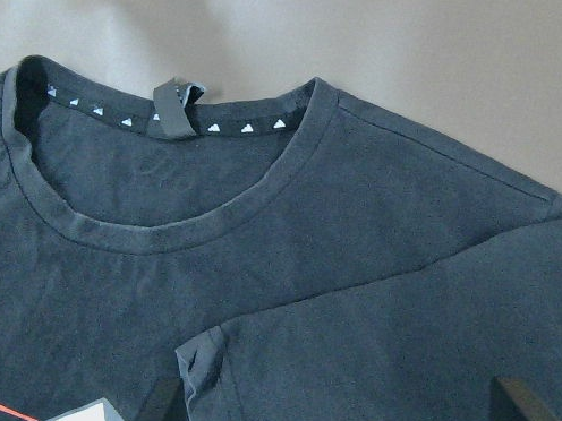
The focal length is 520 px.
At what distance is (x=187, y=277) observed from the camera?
11.14 inches

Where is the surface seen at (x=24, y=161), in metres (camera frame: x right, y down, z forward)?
(-0.157, -0.030, 0.324)

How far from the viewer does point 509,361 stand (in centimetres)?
24.0

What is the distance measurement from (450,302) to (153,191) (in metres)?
0.176

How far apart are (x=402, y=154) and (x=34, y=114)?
0.236 m

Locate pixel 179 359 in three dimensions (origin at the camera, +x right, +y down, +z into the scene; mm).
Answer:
(-51, 75, 266)

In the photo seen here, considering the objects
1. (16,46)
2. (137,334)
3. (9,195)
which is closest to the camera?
(137,334)

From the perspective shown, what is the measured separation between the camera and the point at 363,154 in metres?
0.295

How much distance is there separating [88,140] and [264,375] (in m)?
0.182

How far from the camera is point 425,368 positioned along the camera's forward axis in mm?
244

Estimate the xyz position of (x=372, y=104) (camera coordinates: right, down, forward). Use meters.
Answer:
(0.054, -0.062, 0.306)

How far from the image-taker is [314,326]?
26.0 centimetres

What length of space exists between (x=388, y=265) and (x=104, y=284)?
15.2 cm

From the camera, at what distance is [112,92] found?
338 millimetres

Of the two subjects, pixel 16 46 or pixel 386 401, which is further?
pixel 16 46

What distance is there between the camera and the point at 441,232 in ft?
0.892

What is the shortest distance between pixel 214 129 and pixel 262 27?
0.089 m

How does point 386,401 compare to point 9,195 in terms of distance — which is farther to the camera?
point 9,195

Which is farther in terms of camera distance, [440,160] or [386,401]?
[440,160]

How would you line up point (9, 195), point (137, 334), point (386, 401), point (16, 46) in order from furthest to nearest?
1. point (16, 46)
2. point (9, 195)
3. point (137, 334)
4. point (386, 401)

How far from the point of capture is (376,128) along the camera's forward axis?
0.298 m

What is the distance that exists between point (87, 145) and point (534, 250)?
263 millimetres

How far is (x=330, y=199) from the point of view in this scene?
11.36 inches
